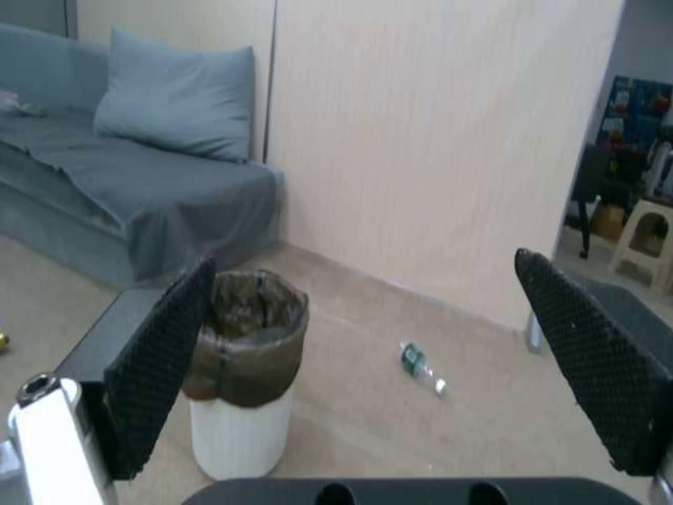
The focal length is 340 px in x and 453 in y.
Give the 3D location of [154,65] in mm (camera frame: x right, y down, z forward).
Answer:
(-819, -630, 1520)

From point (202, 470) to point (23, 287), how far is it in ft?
2.78

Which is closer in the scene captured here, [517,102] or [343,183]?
[517,102]

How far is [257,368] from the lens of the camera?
53.6 centimetres

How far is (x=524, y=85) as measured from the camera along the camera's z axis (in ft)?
4.05

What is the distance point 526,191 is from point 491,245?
20.2 centimetres

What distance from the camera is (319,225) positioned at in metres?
1.66

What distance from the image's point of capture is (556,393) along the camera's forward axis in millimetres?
1093

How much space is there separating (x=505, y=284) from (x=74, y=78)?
7.435 feet

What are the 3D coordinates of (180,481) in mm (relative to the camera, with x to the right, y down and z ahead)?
(-280, 305, 605)

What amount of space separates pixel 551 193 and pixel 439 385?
0.74m

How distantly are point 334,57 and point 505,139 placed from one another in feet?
2.44

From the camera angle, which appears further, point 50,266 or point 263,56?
point 263,56

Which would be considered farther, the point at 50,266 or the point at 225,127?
the point at 225,127

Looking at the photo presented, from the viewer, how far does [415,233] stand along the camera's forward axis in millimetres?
1498

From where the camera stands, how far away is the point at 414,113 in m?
1.39

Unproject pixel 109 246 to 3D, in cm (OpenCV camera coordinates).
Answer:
(-72.6, -1.6, 107.9)

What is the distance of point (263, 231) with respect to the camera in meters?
1.54

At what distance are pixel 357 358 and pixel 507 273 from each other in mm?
748

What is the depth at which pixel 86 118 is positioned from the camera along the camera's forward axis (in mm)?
1662

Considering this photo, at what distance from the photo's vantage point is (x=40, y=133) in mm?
1262
